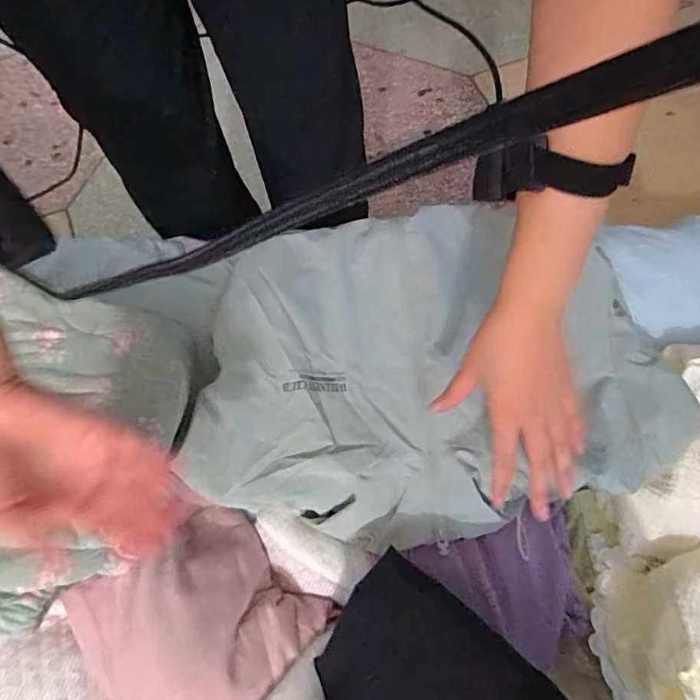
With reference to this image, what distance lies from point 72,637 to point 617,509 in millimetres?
556

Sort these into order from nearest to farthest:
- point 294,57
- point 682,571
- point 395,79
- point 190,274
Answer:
point 682,571, point 294,57, point 190,274, point 395,79

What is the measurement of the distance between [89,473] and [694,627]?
51.5 cm

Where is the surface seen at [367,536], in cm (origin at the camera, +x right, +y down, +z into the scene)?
(1.8, 18.2, 52.1)

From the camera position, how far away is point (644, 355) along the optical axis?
21.76 inches

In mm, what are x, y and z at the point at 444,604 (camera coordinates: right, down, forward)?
(78, 206, 431)

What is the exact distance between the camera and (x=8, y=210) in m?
0.326

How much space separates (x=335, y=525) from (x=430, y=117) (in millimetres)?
1253

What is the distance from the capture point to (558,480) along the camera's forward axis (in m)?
0.428

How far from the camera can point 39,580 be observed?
451 millimetres

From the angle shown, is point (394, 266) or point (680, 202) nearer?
point (394, 266)

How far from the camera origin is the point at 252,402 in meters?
0.527

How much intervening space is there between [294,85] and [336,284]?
241 mm

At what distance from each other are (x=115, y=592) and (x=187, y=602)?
79mm

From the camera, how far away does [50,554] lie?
0.457m

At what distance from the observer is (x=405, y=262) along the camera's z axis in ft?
1.942

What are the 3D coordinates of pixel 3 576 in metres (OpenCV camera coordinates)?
(-0.282, 0.183, 0.452)

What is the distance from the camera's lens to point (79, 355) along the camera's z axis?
1.669 feet

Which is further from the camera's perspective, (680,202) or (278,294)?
(680,202)

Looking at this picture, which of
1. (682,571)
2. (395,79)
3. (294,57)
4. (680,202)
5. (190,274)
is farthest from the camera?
(680,202)

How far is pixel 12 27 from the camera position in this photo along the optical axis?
0.475m

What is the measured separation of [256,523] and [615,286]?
1.617 feet

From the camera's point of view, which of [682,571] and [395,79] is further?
[395,79]
